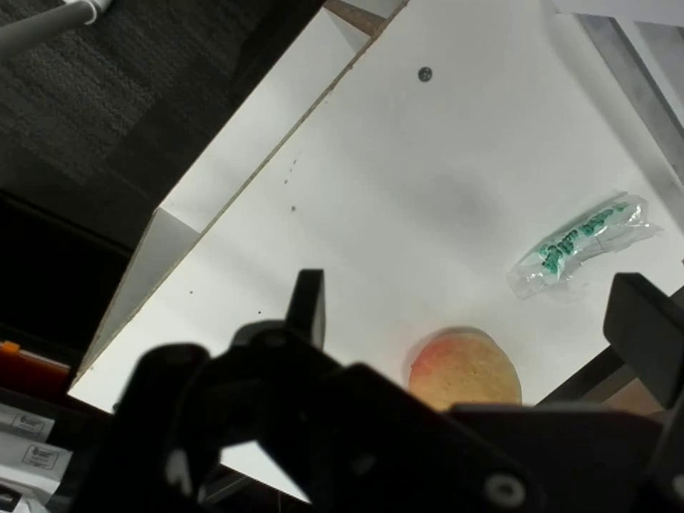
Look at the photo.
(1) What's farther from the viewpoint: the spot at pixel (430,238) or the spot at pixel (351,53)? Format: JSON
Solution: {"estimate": "spot at pixel (351,53)"}
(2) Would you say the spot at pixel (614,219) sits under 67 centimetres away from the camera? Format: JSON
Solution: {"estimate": true}
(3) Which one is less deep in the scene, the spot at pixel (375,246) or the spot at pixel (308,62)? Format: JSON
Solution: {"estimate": "spot at pixel (375,246)"}
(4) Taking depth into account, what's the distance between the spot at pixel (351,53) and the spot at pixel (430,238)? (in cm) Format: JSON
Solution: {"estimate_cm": 30.7}
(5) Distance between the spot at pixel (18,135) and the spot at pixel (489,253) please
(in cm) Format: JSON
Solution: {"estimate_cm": 103.1}
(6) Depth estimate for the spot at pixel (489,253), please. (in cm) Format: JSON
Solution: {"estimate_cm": 34.4}
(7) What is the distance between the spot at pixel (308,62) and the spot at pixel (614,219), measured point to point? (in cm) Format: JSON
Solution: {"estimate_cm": 36.6}
